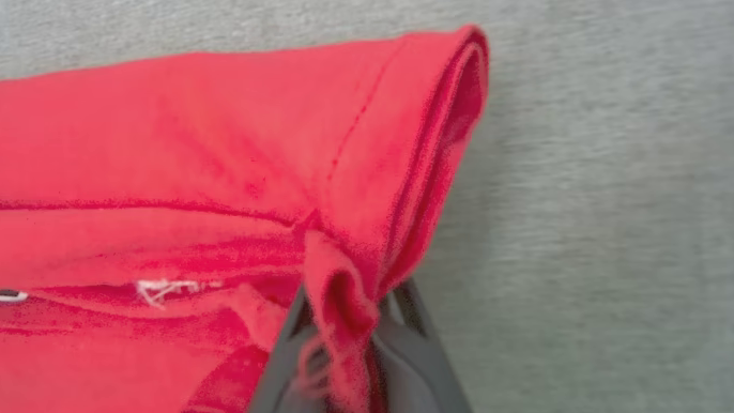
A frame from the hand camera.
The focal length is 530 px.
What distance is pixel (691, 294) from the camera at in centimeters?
Approximately 12.8 cm

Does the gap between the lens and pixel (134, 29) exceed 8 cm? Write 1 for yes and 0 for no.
1

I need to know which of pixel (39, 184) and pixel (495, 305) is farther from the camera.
Pixel (39, 184)

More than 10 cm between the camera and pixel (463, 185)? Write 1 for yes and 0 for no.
1

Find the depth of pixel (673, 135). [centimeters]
Approximately 13.2 cm

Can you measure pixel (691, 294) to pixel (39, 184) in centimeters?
Approximately 18.9 cm

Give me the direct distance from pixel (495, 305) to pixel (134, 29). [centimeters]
Approximately 14.8 cm

